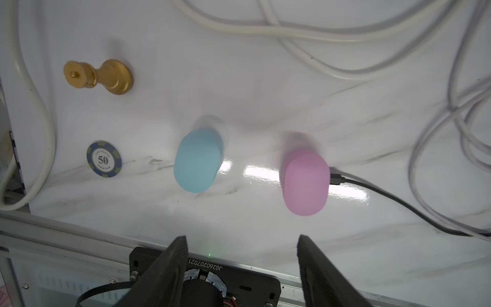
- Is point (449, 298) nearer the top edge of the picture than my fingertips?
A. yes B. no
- B
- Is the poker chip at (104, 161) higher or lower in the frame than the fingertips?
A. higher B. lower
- A
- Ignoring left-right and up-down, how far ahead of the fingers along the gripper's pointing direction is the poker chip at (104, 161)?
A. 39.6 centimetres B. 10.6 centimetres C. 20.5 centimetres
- B
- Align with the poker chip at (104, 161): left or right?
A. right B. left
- B
